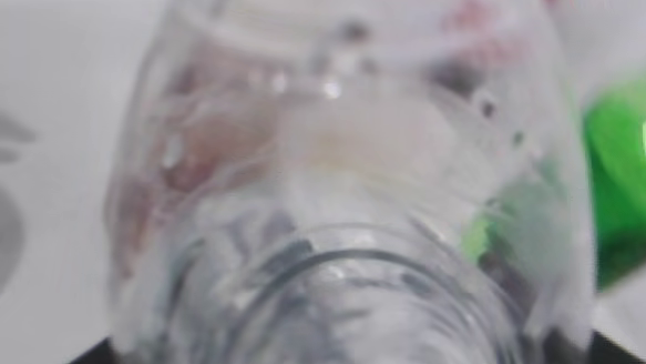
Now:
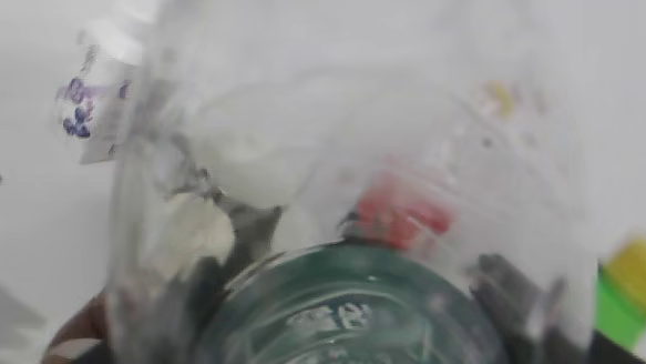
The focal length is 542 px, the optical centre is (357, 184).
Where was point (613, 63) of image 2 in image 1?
out of view
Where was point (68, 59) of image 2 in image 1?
out of view
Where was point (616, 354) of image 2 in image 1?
on the gripper
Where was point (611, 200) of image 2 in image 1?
out of view
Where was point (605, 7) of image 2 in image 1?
out of view
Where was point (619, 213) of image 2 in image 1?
out of view
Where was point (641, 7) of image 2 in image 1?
out of view
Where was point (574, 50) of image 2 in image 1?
out of view
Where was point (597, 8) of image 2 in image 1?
out of view
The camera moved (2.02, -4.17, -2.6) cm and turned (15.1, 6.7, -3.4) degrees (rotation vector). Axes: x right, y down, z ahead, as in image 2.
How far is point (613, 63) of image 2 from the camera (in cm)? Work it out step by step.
Match in image 1: out of view, so can't triangulate
Estimated depth ≈ 42.2 cm
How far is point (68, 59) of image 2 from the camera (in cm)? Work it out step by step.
Match in image 1: out of view, so can't triangulate
Estimated depth ≈ 46.2 cm
